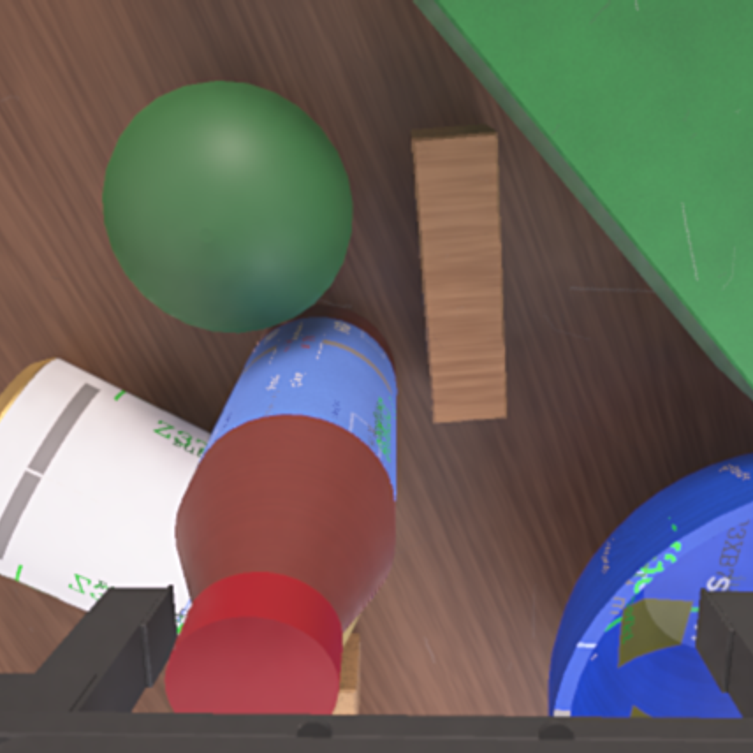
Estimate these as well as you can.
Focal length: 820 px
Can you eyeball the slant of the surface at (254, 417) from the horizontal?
90 degrees
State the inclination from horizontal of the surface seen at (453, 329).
0 degrees
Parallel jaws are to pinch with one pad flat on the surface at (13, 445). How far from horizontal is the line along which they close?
52 degrees
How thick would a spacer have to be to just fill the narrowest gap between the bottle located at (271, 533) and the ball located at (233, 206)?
0.6 cm
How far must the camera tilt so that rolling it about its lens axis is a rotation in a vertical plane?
69 degrees
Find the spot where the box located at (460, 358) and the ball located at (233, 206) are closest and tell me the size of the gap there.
1.8 cm
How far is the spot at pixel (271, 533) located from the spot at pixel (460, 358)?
10.7 cm
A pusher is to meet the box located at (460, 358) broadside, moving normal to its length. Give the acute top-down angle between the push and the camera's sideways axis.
9 degrees
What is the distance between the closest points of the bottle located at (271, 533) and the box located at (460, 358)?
1.1 cm
